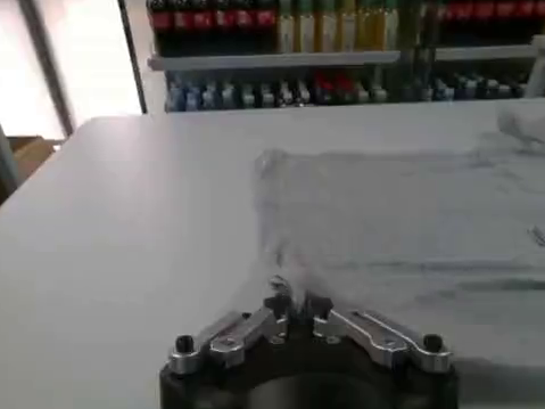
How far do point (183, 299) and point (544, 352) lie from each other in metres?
0.262

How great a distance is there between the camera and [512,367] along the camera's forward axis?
9.49 inches

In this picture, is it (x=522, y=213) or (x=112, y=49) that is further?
(x=112, y=49)

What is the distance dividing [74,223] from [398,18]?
1.294 metres

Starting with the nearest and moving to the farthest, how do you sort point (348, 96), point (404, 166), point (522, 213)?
point (522, 213) < point (404, 166) < point (348, 96)

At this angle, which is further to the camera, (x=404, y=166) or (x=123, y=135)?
(x=123, y=135)

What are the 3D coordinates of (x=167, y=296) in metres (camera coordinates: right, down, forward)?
(-0.085, 0.075, 0.304)

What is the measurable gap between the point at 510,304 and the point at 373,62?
1217 millimetres

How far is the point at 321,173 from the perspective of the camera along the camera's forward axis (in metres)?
0.470

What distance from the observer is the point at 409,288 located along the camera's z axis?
0.303 m

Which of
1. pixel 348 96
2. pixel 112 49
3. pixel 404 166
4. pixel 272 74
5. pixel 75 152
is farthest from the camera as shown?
pixel 112 49

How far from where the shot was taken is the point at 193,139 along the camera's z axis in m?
0.566

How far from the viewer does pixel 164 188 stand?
44.9 cm

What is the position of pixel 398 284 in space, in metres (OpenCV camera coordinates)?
(0.104, 0.066, 0.308)

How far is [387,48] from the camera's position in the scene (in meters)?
1.337

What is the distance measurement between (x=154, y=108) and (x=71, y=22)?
0.678 meters

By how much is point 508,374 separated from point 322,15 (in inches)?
50.72

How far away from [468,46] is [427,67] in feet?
0.714

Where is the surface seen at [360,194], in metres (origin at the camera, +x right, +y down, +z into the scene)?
(0.100, -0.011, 0.427)

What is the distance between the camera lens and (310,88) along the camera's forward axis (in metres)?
1.486

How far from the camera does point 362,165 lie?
48.4 centimetres

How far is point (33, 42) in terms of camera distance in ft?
5.950
